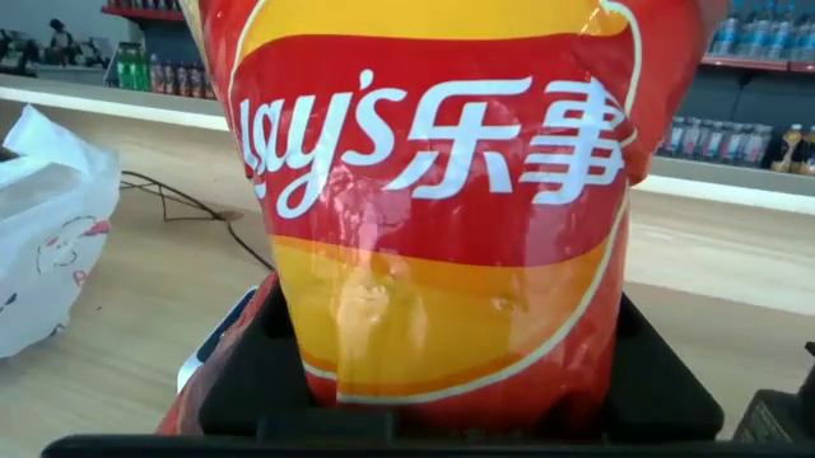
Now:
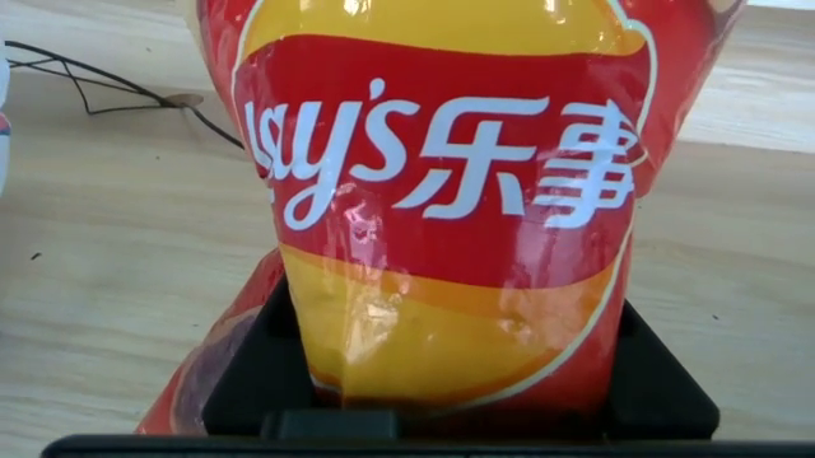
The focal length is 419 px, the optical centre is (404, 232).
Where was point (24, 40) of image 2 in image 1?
[143, 171]
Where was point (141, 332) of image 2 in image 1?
[140, 359]
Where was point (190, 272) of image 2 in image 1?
[182, 328]
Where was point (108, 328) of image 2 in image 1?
[123, 354]
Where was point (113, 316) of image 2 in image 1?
[129, 347]
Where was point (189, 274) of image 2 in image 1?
[181, 329]
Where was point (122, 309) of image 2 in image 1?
[135, 344]
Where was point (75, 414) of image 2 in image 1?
[89, 396]
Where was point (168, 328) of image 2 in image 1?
[156, 359]
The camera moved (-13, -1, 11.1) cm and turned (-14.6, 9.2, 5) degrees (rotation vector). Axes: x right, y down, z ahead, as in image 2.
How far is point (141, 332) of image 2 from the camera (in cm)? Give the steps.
In image 1: (140, 359)
Lens distortion: small
With the camera's turn undone = (140, 359) rotated by (14.6, -9.2, -5) degrees = (62, 283)
Shift in x = 62 − 141 = -79 px
Pixels from centre = 62 − 404 = -342 px
Depth = (focal length × move right − pixels from centre × move ahead) ÷ shift = (419 × (-13) − (-342) × 11.1) ÷ (-79) = (-5447 − (-3796.2)) ÷ (-79) = -1650.8 ÷ (-79) = 20.9 cm
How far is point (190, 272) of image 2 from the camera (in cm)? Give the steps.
In image 1: (182, 328)
Lens distortion: small
With the camera's turn undone = (182, 328) rotated by (14.6, -9.2, -5) degrees = (102, 247)
Shift in x = 102 − 190 = -88 px
Pixels from centre = 102 − 404 = -302 px
Depth = (focal length × move right − pixels from centre × move ahead) ÷ shift = (419 × (-13) − (-302) × 11.1) ÷ (-88) = (-5447 − (-3352.2)) ÷ (-88) = -2094.8 ÷ (-88) = 23.8 cm
